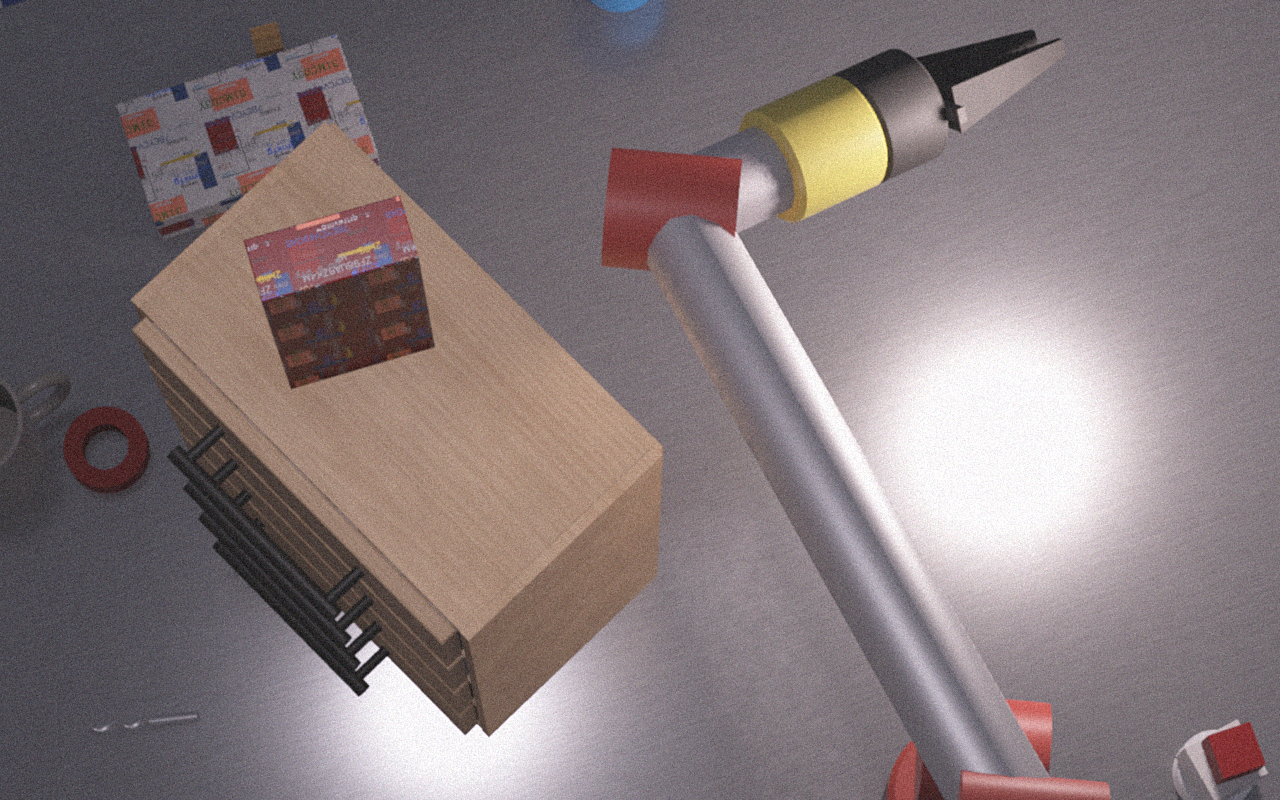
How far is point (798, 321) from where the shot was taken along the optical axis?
2.611 meters

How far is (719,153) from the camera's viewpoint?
2.229 metres

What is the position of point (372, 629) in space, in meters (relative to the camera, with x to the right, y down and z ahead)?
(-0.173, 0.148, 2.416)

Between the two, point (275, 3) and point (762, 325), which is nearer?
point (762, 325)

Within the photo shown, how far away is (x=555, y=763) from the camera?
8.311 feet

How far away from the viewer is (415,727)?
2539mm

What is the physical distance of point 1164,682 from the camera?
2549 mm

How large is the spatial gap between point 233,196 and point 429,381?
1.342 feet

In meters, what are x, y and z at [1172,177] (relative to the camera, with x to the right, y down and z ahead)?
(0.375, -0.157, 2.639)

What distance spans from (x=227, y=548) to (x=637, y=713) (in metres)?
0.311

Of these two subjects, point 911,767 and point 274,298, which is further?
point 911,767

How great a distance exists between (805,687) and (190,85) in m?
0.598

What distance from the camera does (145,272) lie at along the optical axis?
261.8 centimetres

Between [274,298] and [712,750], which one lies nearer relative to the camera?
[274,298]

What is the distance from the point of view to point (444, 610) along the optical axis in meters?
2.200

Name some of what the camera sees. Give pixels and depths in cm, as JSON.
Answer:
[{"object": "cube", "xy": [266, 39], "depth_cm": 264.0}]

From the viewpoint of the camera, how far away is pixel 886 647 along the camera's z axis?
2037mm

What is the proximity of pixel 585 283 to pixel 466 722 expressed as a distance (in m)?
0.332
